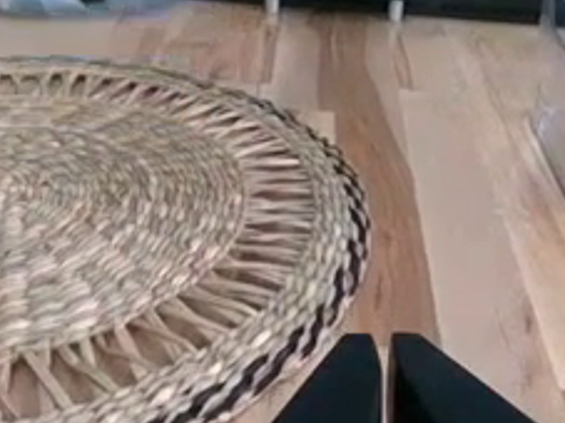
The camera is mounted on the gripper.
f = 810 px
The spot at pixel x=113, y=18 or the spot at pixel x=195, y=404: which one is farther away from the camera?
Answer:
the spot at pixel x=113, y=18
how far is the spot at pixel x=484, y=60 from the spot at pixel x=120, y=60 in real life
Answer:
27.7 cm
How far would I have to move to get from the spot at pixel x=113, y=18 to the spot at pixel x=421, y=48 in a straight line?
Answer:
25.2 cm
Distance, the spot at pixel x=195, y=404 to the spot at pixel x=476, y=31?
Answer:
50.9 cm
